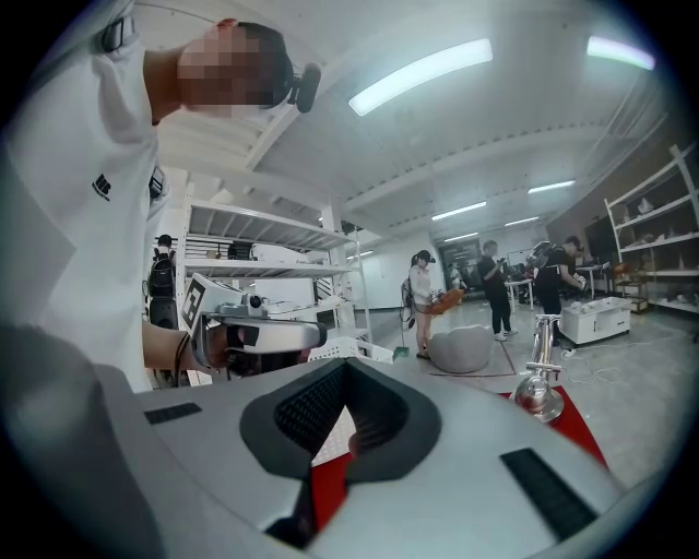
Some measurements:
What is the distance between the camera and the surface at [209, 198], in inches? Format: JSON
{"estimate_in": 195.6}
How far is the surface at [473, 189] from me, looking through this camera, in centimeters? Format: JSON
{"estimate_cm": 290.1}
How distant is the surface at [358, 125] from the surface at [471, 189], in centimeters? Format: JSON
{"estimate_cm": 300.2}
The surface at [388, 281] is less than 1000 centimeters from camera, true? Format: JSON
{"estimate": true}
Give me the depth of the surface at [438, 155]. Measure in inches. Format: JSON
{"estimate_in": 79.4}
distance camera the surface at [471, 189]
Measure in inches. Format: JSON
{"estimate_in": 114.5}
